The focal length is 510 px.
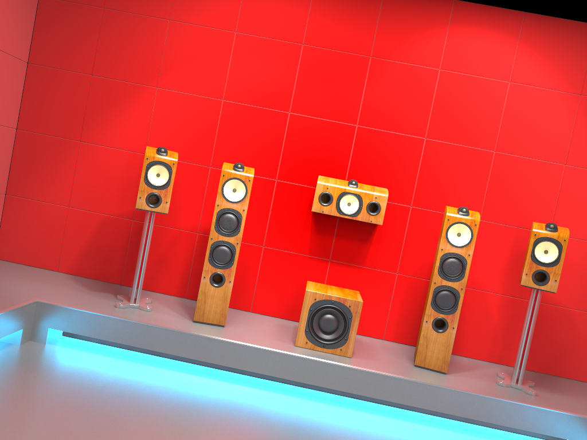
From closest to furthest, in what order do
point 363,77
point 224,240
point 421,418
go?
point 421,418 < point 224,240 < point 363,77

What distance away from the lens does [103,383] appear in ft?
8.79

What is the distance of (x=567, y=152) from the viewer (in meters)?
3.61

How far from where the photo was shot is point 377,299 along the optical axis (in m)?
3.72

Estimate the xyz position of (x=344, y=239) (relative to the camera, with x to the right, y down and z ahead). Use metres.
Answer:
(0.38, 0.14, 3.72)

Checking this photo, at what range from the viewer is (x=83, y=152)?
3.80m

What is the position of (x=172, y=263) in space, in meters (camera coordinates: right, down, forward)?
(-0.91, 0.32, 3.80)

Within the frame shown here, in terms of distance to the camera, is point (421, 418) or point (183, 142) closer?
point (421, 418)

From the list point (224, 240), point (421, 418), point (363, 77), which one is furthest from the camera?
point (363, 77)

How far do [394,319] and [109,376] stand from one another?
1983 millimetres

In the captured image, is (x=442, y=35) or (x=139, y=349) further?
(x=442, y=35)

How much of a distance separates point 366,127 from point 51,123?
2.35m

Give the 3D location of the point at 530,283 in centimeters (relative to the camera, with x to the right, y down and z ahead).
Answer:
(146, 39, 313)

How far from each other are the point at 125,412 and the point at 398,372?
1.56 m

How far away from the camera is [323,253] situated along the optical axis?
3732 mm

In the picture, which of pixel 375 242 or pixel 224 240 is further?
pixel 375 242

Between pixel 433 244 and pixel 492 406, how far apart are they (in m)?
1.18

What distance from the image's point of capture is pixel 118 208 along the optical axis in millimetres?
3804

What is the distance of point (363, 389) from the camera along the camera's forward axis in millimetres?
2957

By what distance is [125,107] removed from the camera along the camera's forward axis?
377 centimetres

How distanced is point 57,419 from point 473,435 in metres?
2.24

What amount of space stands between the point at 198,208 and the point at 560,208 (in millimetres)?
2613

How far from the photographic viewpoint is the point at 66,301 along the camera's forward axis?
10.3 feet
